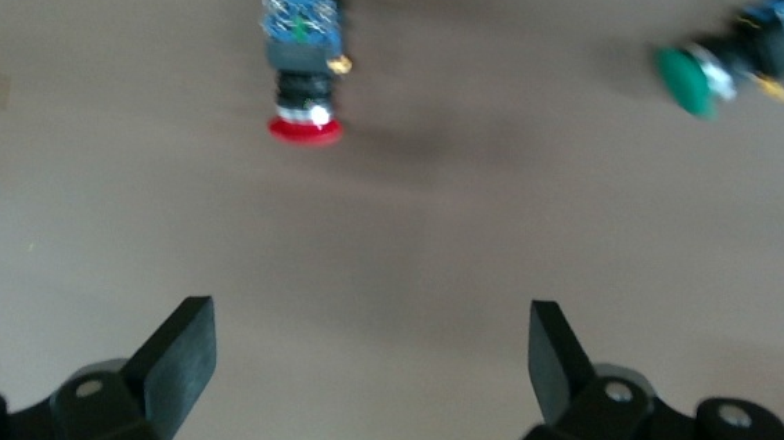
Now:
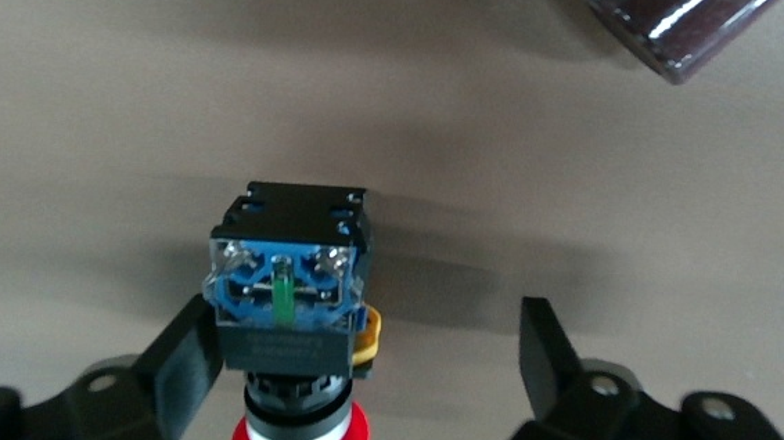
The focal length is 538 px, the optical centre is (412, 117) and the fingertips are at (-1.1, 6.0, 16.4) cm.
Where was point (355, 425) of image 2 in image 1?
[333, 123]
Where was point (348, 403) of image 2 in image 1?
[329, 101]
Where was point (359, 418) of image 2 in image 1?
[335, 122]
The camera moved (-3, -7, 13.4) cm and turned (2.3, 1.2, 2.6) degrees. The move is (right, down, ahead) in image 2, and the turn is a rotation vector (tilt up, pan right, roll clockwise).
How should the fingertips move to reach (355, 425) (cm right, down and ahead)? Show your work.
In image 1: (333, 123)
Lens distortion: small
Without the rotation = (333, 123) rotated by (-2.3, -1.2, -2.6) degrees = (322, 149)
Parallax in y = 149 - 425 = -276 px
Pixels from centre = 149 - 117 = 32 px
Depth = (focal length * move down - pixels from centre * move ahead) / parallax = (538 * (-7) - 32 * 13.4) / (-276) = (-3766 - 428.8) / (-276) = -4194.8 / (-276) = 15.2 cm
Right of the camera = (x - centre x) * depth / focal length = (355 - 412) * 15.2 / 538 = -1.6 cm
Down from the camera = (y - centre y) * depth / focal length = (425 - 117) * 15.2 / 538 = 8.7 cm
Offset = (right, down, depth) - fingertips = (-1.6, 8.7, 15.2) - (-1.1, 6.0, 16.4) = (-0.5, 2.7, -1.2) cm
Between the fingers? no
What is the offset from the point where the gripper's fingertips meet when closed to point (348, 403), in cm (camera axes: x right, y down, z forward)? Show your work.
In image 1: (329, 101)
Lens distortion: small
Without the rotation = (329, 101) rotated by (-2.3, -1.2, -2.6) degrees = (317, 127)
Parallax in y = 127 - 403 = -276 px
Pixels from centre = 127 - 117 = 10 px
Depth = (focal length * move down - pixels from centre * move ahead) / parallax = (538 * (-7) - 10 * 13.4) / (-276) = (-3766 - 134) / (-276) = -3900 / (-276) = 14.1 cm
Right of the camera = (x - centre x) * depth / focal length = (348 - 412) * 14.1 / 538 = -1.7 cm
Down from the camera = (y - centre y) * depth / focal length = (403 - 117) * 14.1 / 538 = 7.5 cm
Offset = (right, down, depth) - fingertips = (-1.7, 7.5, 14.1) - (-1.1, 6.0, 16.4) = (-0.6, 1.5, -2.3) cm
Between the fingers? maybe
